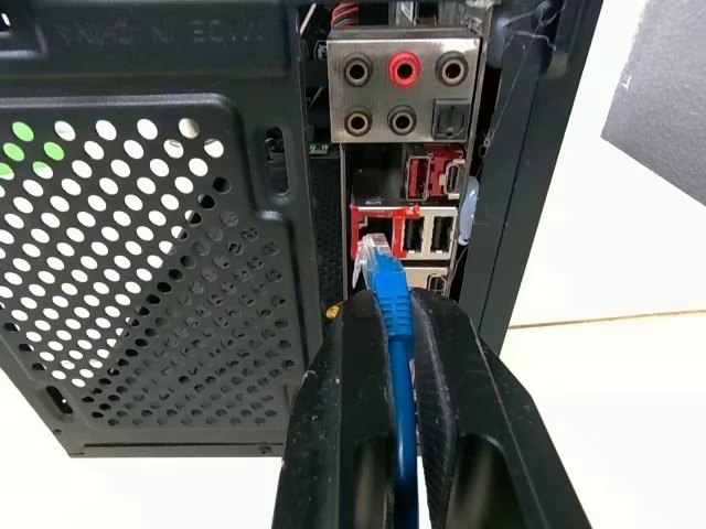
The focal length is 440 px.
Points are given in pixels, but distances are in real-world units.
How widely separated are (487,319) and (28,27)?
0.163 m

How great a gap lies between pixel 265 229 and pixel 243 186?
16 mm

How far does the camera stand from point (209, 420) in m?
0.196

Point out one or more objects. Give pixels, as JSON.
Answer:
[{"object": "blue cable", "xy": [394, 320]}]

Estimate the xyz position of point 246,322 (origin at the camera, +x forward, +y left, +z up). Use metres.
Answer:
(0.162, 0.037, -0.021)

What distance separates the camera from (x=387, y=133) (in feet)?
0.399

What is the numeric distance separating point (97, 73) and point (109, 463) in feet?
0.598

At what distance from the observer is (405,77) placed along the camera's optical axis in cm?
11.4

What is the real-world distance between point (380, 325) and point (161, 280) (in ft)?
0.319

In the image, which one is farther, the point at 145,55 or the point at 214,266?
the point at 214,266

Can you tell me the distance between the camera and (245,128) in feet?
0.386

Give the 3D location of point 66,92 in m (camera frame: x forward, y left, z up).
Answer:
(0.109, 0.071, 0.044)

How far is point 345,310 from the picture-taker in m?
0.082

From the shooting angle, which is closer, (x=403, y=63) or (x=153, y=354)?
(x=403, y=63)

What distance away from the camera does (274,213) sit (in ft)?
0.439

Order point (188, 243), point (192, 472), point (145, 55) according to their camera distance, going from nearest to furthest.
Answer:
point (145, 55) → point (188, 243) → point (192, 472)

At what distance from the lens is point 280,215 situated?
0.441ft

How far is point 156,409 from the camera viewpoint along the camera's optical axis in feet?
0.624
